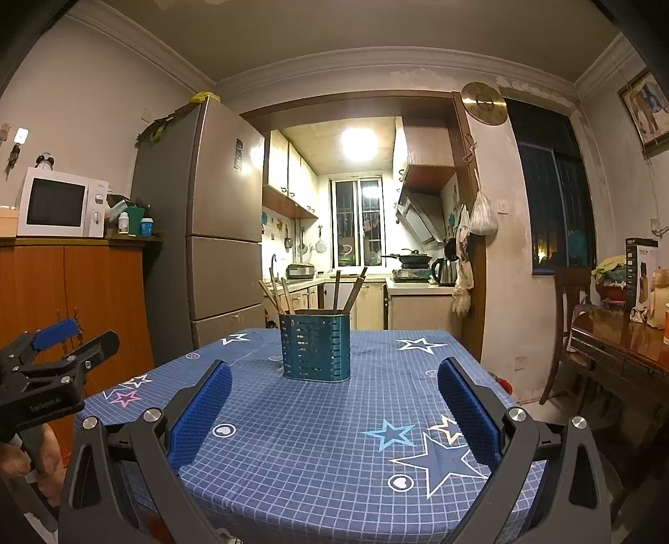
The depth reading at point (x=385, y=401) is 0.41 m.
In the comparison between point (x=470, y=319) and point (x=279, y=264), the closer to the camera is point (x=470, y=319).
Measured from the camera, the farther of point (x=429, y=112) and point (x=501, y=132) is point (x=429, y=112).
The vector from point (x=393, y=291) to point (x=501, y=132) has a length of 1.37 m.
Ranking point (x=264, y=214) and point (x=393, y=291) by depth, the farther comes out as point (x=264, y=214).
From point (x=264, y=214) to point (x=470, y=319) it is 2.39 m.
